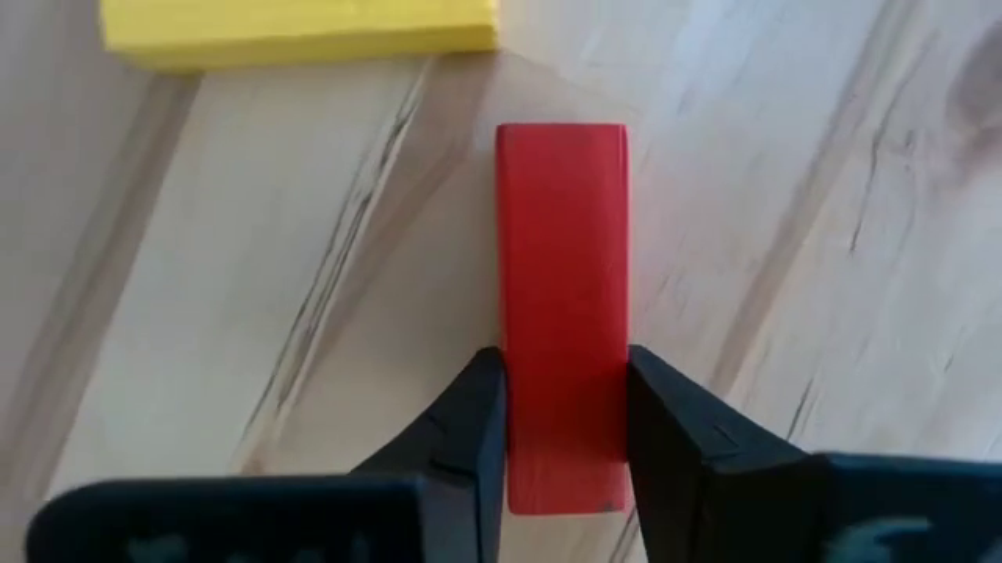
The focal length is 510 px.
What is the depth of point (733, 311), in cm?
11.1
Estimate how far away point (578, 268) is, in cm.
9.4
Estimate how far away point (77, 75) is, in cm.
10.5
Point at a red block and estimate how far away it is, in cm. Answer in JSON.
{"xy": [561, 161], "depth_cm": 9.2}
